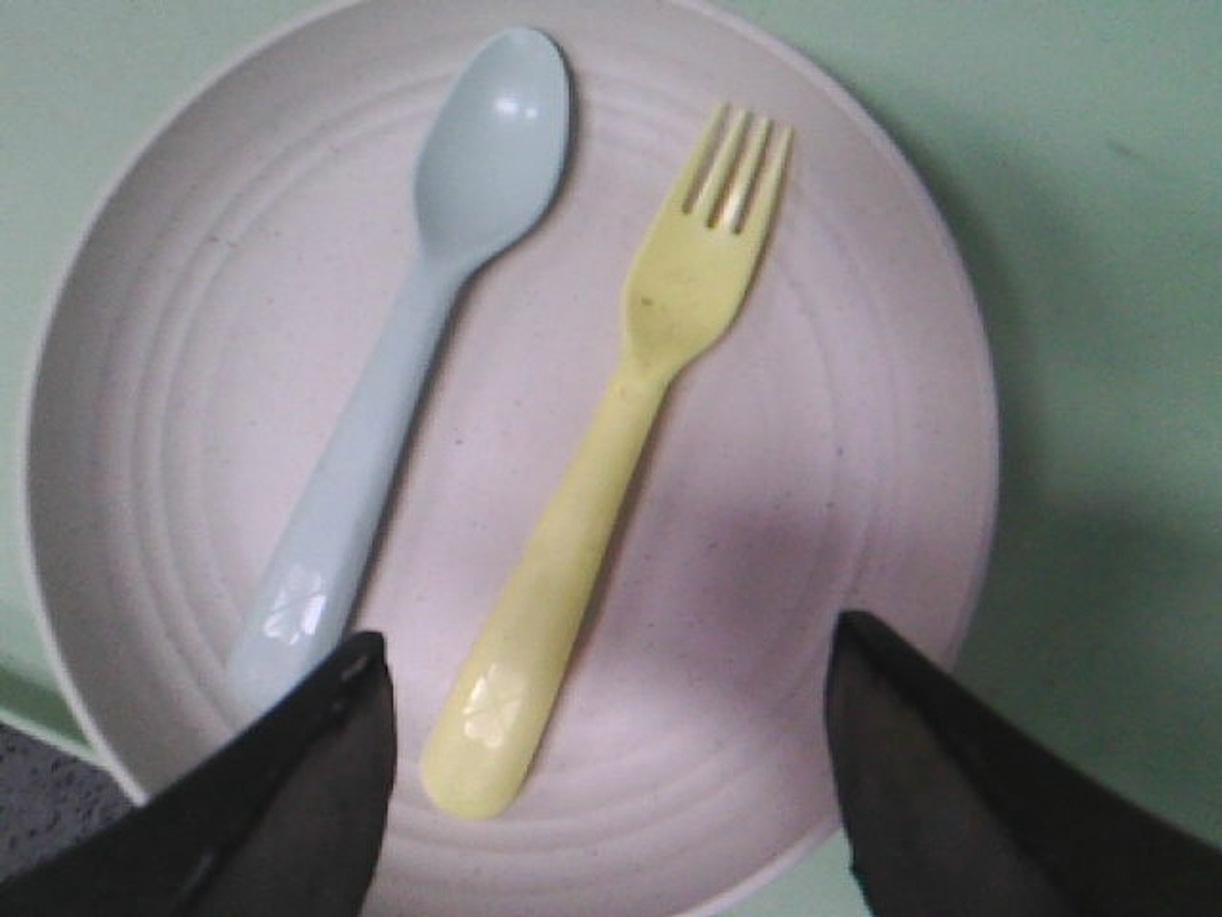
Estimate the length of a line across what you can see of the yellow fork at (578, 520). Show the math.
Real size ≈ 16.2 cm
Edges: (446, 809), (762, 119)
Apparent size = √((762 - 446)² + (809 - 119)²) = 759 px
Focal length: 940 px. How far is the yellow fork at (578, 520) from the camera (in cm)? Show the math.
Depth = focal length · real size / apparent size = 940 · 16.2 / 759 = 20.1 cm
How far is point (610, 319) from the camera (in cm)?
21.1
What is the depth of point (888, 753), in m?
0.094
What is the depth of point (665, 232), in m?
0.208
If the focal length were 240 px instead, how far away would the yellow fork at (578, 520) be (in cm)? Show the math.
Depth = focal length · real size / apparent size = 240 · 16.2 / 759 = 5.1 cm
